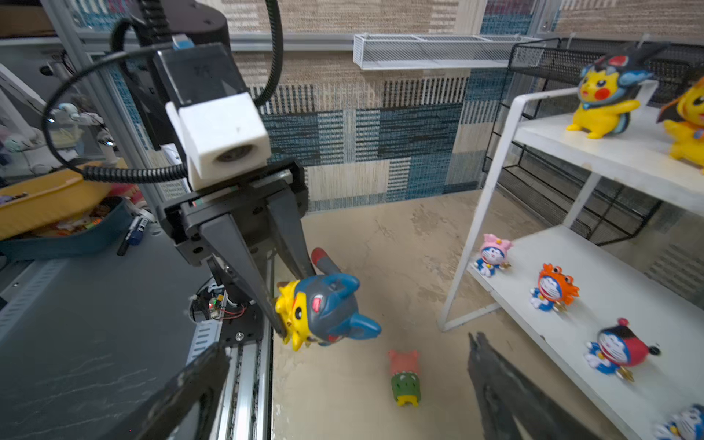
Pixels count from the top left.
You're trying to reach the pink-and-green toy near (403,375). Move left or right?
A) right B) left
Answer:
A
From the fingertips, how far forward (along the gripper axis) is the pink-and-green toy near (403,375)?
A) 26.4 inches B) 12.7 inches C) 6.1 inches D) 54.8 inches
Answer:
C
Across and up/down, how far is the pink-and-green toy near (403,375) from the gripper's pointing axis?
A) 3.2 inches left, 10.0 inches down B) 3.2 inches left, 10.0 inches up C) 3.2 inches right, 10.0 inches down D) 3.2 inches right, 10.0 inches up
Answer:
C
